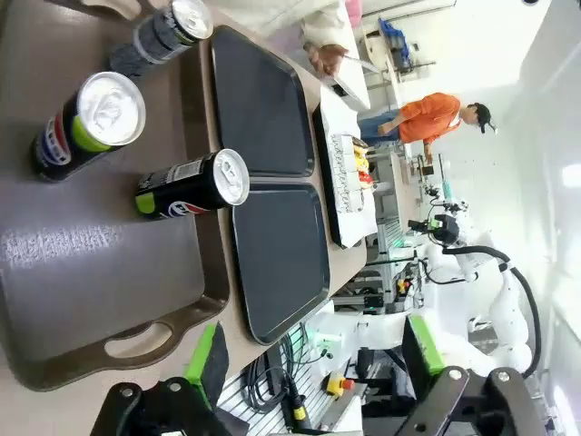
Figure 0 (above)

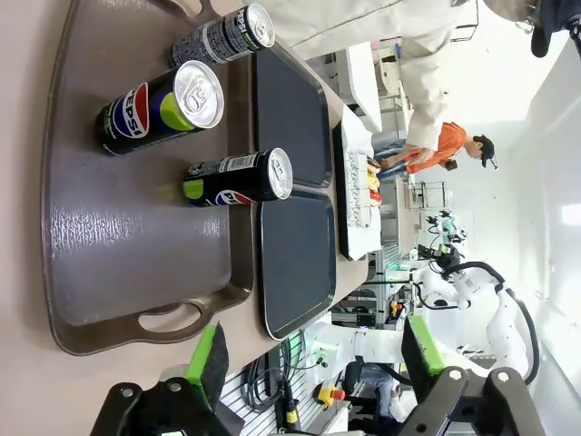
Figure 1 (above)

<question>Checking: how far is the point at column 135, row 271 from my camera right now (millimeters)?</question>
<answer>294mm from the camera.</answer>
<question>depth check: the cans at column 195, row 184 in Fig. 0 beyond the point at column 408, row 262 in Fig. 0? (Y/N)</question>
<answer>N.</answer>
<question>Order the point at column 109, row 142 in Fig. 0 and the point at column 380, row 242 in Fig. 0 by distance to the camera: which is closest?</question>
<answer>The point at column 109, row 142 in Fig. 0 is nearer.</answer>
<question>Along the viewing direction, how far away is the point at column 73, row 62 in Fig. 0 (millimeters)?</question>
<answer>It's 254mm away.</answer>
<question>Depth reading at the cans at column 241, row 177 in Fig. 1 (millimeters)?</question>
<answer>The cans at column 241, row 177 in Fig. 1 sits about 315mm away.</answer>
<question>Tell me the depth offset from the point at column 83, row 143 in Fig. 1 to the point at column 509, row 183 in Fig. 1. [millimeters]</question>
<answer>The gap is 3205mm.</answer>
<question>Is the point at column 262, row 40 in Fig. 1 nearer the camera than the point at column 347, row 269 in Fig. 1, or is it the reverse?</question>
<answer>The point at column 262, row 40 in Fig. 1 is nearer.</answer>
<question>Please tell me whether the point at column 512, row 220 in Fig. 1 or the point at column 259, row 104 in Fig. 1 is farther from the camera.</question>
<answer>The point at column 512, row 220 in Fig. 1.</answer>
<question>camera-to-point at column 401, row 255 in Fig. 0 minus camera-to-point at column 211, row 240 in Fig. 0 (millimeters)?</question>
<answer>The point at column 401, row 255 in Fig. 0 sits 2378mm further back.</answer>
